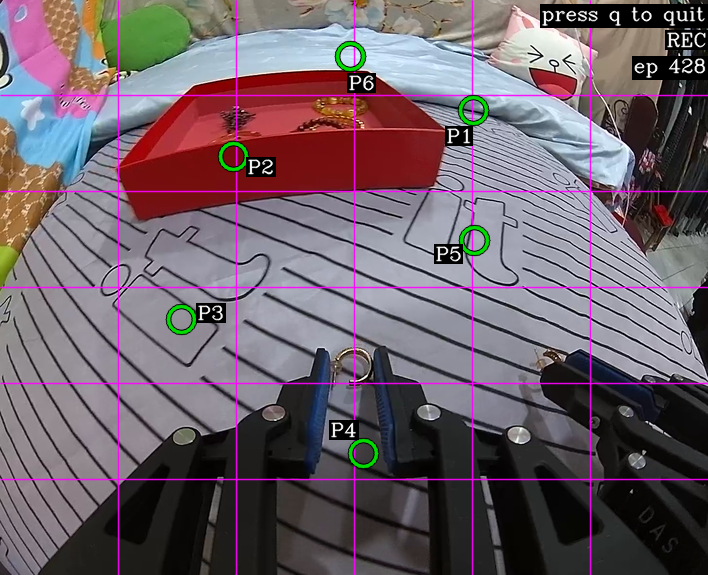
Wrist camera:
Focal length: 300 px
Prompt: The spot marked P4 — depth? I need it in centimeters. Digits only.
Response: 11.0

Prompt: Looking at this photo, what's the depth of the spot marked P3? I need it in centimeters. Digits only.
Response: 14.0

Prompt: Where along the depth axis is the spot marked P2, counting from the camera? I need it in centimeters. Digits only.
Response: 16.7

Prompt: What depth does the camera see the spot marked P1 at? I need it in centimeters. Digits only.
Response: 39.6

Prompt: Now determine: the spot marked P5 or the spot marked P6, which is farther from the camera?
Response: spot marked P6

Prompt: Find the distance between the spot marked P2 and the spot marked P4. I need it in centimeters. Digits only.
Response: 18.2

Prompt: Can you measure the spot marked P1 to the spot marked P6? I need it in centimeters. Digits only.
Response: 28.3

